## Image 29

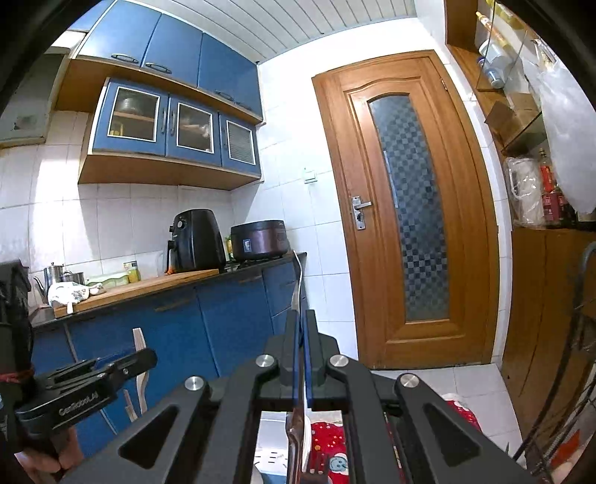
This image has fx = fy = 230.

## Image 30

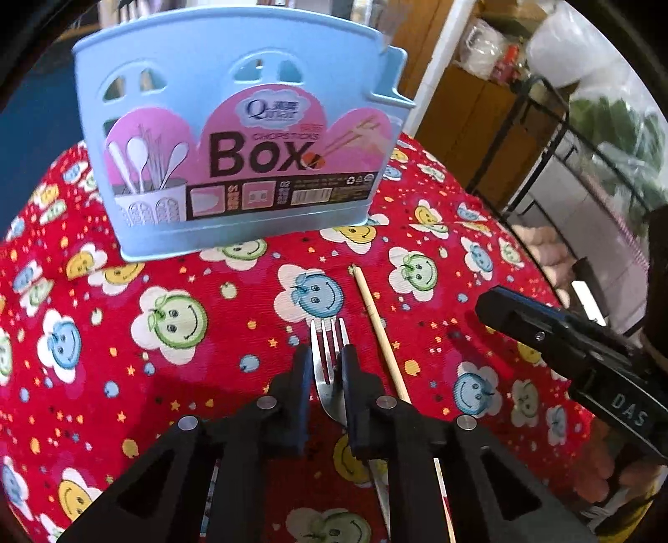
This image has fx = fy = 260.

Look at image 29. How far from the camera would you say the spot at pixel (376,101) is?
1.03 metres.
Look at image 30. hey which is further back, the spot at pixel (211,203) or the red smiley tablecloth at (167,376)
The spot at pixel (211,203), I'd say.
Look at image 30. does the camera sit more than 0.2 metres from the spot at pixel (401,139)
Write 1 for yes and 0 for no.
1
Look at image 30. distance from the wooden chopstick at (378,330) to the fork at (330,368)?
Straight line: 0.03 metres.
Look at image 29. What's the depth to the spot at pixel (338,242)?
It's 1.29 metres away.
